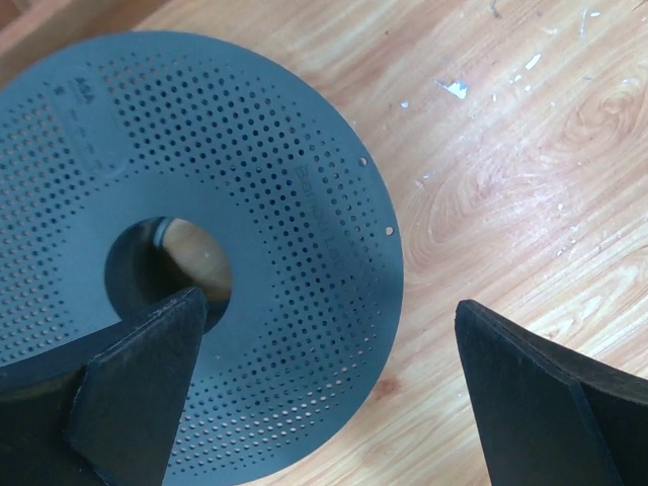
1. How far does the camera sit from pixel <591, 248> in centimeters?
The range from the camera to pixel <591, 248> is 24.2cm.
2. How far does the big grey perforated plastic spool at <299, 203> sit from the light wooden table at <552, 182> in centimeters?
A straight line from the light wooden table at <552, 182> to the big grey perforated plastic spool at <299, 203> would be 14.9cm long.
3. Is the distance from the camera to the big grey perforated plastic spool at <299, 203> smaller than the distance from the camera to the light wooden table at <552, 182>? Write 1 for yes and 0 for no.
1
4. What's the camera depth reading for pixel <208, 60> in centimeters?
Pixel <208, 60> lies at roughly 16.9cm from the camera.
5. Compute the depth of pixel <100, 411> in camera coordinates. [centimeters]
From the viewpoint of this photo, pixel <100, 411> is 8.3cm away.
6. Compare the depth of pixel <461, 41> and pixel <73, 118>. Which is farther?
Between pixel <73, 118> and pixel <461, 41>, the one that lies farther from the camera is pixel <461, 41>.
